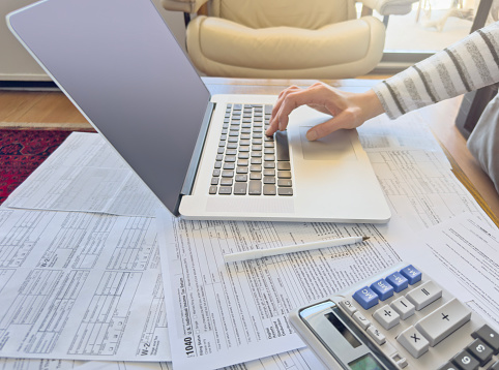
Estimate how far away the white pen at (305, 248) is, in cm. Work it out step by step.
Opposite edges: (223, 259), (368, 236)
Actual size across the view ≈ 15.3 cm
Size in the image = √((368 - 223)² + (259 - 236)²) = 147 px
Focal length ≈ 380 px
Depth = focal length × actual size / size in the image = 380 × 15.3 / 147 = 39.6 cm
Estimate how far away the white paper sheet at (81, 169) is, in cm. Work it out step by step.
Opposite edges: (9, 194), (160, 204)
Actual size across the view ≈ 20.1 cm
Size in the image = √((160 - 9)² + (204 - 194)²) = 151 px
Depth = focal length × actual size / size in the image = 380 × 20.1 / 151 = 50.6 cm
